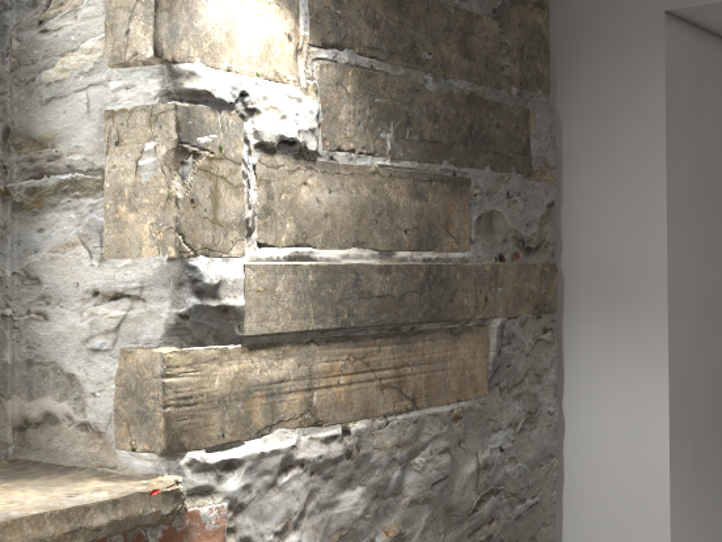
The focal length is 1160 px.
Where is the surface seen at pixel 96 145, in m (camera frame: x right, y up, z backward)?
(-0.44, 0.21, -1.95)

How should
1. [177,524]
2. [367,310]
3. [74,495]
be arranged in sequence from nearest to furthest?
1. [74,495]
2. [177,524]
3. [367,310]

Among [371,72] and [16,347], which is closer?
[16,347]

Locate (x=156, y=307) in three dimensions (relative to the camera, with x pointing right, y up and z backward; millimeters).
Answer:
(-328, -58, -1876)

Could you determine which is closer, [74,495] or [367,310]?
[74,495]

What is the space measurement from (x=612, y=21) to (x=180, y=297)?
148 cm

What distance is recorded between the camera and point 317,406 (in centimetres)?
214

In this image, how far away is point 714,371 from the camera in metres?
3.01

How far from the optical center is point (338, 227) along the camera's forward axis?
7.19 ft

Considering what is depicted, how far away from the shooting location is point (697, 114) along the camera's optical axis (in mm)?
2928

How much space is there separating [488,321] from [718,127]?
92 centimetres

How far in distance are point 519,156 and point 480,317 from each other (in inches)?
16.6

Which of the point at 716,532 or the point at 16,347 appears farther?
the point at 716,532

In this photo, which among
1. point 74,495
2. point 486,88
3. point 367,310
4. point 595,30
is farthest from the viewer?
point 595,30

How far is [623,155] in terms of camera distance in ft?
9.26

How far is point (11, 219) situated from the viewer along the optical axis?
2.04 meters

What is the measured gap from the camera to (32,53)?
6.61 feet

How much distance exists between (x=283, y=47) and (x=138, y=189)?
0.39m

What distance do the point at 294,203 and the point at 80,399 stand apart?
1.65ft

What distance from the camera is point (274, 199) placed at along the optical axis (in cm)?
204

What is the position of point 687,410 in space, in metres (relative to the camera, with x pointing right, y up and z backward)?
(0.80, -0.34, -2.85)

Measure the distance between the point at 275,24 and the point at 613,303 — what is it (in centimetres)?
122

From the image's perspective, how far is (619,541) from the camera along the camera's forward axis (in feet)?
9.30
